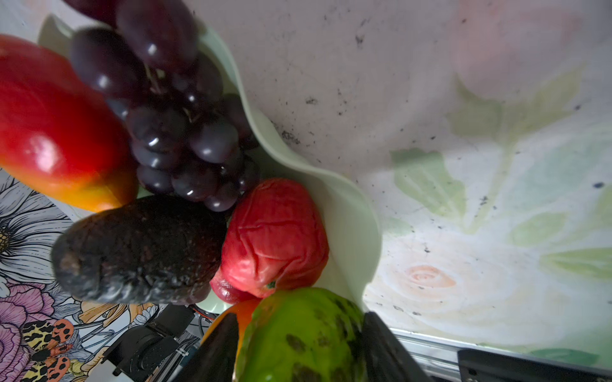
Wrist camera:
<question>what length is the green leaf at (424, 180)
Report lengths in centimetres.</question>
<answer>4.9 centimetres</answer>
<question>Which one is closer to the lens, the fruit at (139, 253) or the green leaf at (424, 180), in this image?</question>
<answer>the fruit</answer>
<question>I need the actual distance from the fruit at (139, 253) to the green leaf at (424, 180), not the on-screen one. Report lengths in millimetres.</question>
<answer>145 millimetres</answer>
